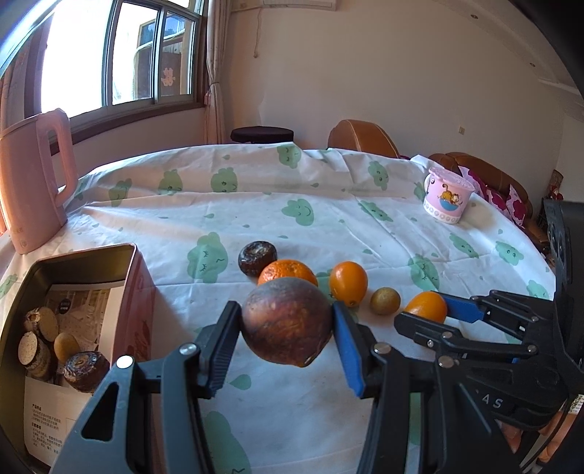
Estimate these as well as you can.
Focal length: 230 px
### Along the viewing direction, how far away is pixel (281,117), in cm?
213.5 cm or so.

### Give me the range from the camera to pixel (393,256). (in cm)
It's 24.5 cm away.

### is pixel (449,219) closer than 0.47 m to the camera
Yes

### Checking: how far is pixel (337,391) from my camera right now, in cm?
I'd say 12.5 cm.

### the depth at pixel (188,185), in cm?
32.9 cm, roughly.

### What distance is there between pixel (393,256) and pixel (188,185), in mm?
I'd say 319 mm.

